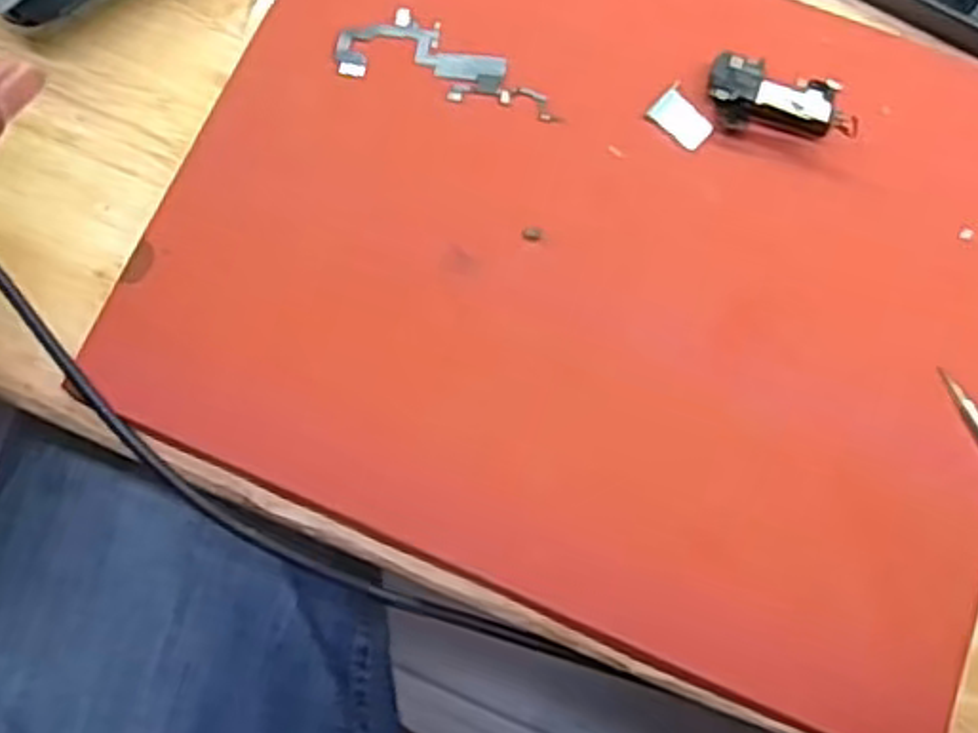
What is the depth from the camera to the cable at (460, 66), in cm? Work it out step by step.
Opposite edges: (333, 52), (548, 102)
Actual span across the view ≈ 6.7 cm
Span in the image = √((548 − 333)² + (102 − 52)²) = 221 px
Focal length ≈ 1080 px
Distance = focal length × actual span ÷ span in the image = 1080 × 6.7 ÷ 221 = 32.7 cm
